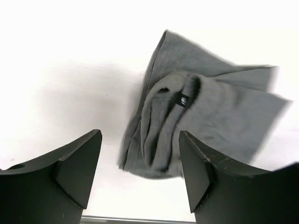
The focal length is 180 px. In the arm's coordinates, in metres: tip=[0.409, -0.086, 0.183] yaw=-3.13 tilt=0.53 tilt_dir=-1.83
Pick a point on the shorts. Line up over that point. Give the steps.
Shorts: pixel (140, 172)
Spot straight below the gripper: (127, 85)
Gap right in the image ≈ 0.018 m
Gap up in the image ≈ -0.173 m
Image right, in the arm's axes = (cos(yaw), sin(yaw)) = (cos(-3.13), sin(-3.13)) = (-1.000, -0.012)
Image up, in the arm's axes = (-sin(yaw), cos(yaw)) = (0.012, -1.000)
Move = gap right × image right + gap up × image up = 0.018 × (-1.000, -0.012) + (-0.173) × (0.012, -1.000) = (-0.020, 0.173) m
Target = tip + move = (0.409, -0.086) + (-0.020, 0.173) = (0.389, 0.087) m
Distance to move = √((-0.020)² + 0.173²) = 0.174 m
Lined up to begin with (within 0.02 m)? 0.174 ≥ 0.02, so no
